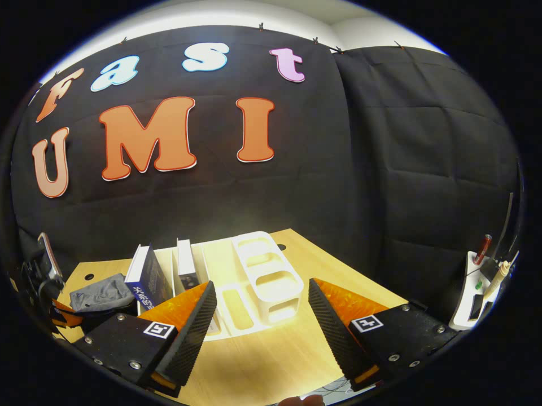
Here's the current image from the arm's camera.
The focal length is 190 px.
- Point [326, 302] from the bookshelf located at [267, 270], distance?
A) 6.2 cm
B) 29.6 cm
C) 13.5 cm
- B)
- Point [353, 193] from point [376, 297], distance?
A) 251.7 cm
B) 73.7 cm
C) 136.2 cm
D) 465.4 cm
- B)
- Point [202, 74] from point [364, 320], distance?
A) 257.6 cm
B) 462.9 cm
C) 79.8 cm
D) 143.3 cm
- C)
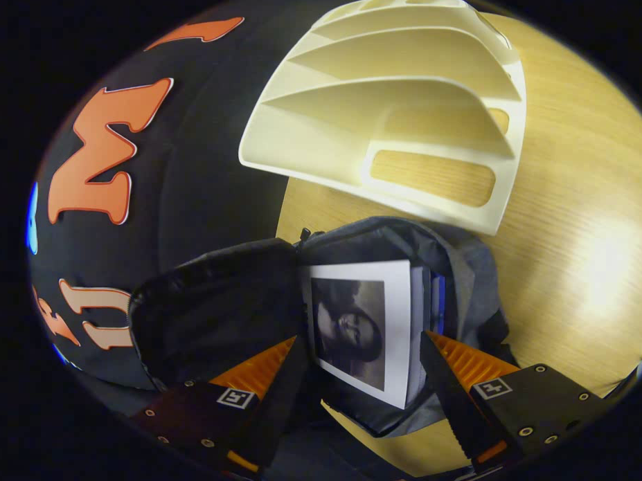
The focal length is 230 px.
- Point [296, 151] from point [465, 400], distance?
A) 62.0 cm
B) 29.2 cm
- B)
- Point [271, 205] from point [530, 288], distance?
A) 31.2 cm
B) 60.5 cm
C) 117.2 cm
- B)
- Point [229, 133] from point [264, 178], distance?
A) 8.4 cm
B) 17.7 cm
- B)
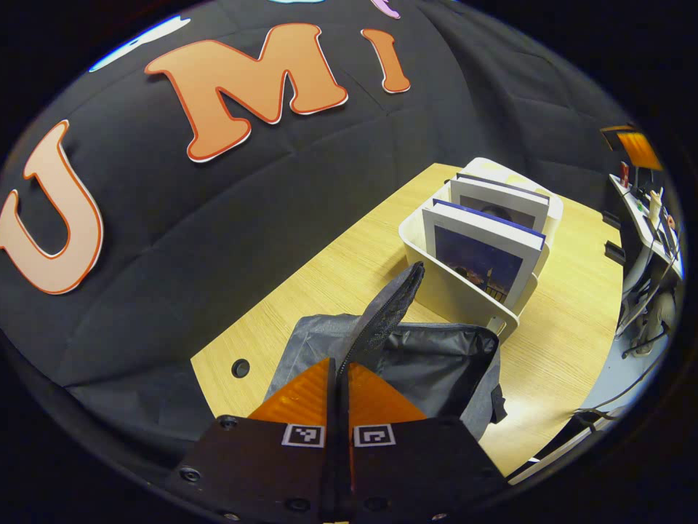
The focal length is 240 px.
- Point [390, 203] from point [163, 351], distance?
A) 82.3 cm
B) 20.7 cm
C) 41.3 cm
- A)
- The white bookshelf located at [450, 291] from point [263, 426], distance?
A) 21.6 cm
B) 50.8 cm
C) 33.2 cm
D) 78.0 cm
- C)
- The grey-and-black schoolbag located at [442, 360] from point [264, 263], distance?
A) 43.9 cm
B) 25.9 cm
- A)
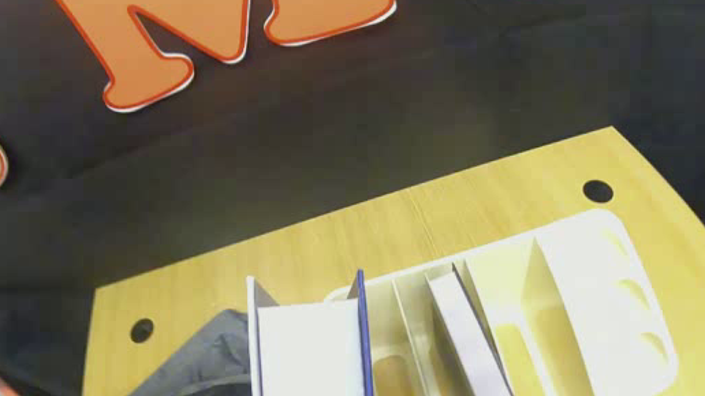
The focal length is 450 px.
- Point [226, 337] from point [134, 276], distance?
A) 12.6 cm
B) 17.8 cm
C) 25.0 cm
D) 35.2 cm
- D)
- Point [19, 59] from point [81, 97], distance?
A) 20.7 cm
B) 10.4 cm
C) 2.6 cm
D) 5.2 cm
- B)
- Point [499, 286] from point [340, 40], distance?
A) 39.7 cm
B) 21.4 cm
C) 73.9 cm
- A)
